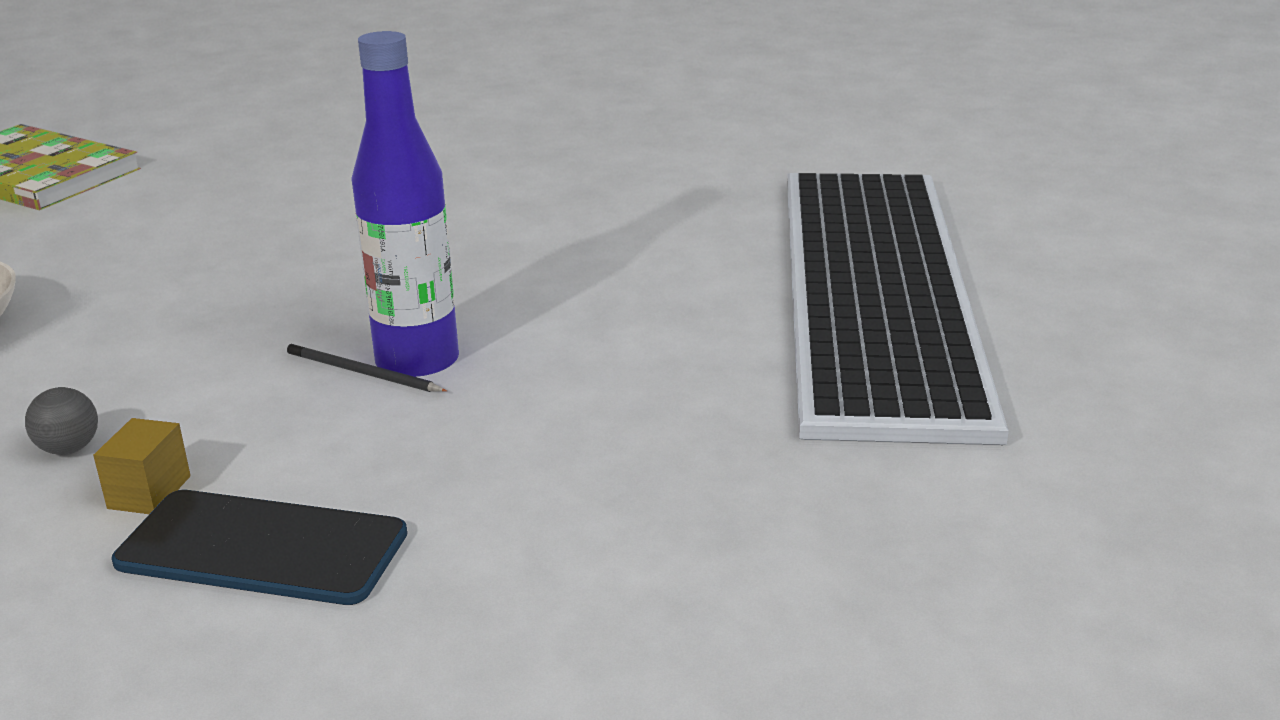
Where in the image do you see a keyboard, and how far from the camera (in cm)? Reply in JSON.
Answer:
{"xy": [884, 316], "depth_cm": 97.7}

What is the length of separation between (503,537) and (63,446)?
11.55 inches

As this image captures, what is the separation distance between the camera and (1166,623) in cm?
70.1

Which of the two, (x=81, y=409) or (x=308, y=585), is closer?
(x=308, y=585)

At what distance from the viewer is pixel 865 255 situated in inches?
41.83

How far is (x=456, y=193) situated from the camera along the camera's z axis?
4.050ft

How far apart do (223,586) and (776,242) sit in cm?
56.6

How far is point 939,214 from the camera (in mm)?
1139

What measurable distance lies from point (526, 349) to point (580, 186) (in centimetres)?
31.4

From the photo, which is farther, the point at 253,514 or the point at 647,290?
the point at 647,290

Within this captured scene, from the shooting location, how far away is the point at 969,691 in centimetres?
65.9

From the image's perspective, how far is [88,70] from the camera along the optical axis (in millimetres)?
1589

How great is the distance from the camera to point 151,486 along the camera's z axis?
31.20 inches

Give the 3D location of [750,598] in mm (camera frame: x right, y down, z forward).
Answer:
(59, 128, 724)

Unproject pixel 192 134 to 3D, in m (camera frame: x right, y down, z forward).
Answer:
(-0.461, -0.232, 1.387)

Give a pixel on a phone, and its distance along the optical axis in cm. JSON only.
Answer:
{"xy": [263, 546], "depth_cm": 75.7}

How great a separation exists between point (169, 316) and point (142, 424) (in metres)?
0.230

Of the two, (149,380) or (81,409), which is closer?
(81,409)

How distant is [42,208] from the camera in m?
1.217
